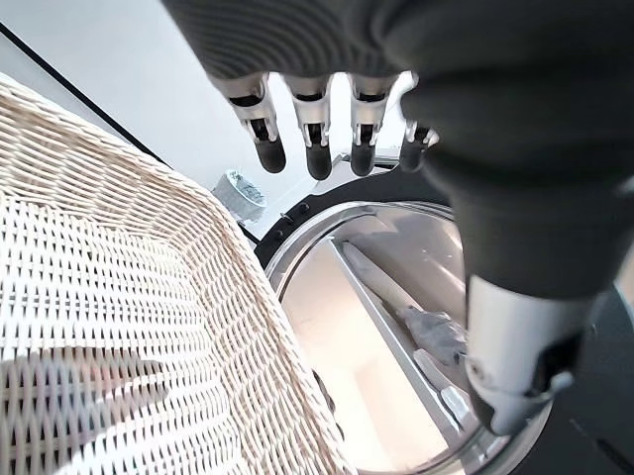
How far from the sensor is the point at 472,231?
64 millimetres

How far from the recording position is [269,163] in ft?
0.51

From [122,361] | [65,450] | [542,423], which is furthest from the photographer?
[542,423]

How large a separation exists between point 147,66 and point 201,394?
1086mm

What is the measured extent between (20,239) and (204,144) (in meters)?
1.08

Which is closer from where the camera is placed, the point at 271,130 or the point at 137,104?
the point at 271,130

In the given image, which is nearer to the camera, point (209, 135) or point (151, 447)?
point (151, 447)

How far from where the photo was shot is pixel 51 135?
20.4cm

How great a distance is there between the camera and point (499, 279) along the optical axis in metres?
0.07

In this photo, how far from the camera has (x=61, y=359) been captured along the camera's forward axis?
0.543 ft

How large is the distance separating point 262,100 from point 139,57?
1.10 meters

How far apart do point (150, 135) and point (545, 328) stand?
125.2cm

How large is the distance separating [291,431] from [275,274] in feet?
0.83

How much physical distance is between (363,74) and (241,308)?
9.34 inches

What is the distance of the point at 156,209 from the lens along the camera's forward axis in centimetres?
28.1

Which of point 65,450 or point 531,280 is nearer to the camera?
point 531,280

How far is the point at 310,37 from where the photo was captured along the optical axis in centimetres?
6.9

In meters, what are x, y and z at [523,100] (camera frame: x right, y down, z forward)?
(0.031, -0.024, 0.049)

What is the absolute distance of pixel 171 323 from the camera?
0.806 feet

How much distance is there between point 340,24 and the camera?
2.55 inches

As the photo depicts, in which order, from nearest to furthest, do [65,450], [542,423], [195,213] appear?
1. [65,450]
2. [542,423]
3. [195,213]

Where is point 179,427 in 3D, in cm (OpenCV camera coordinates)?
(-9.1, 10.9, 19.5)

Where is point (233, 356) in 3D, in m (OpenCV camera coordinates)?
(-0.075, 0.084, 0.255)
